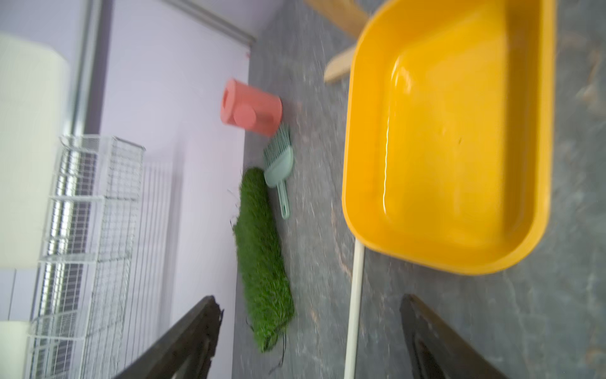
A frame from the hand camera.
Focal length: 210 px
- the green brush at <278, 154> offset left or right: 0.06 meters to the left
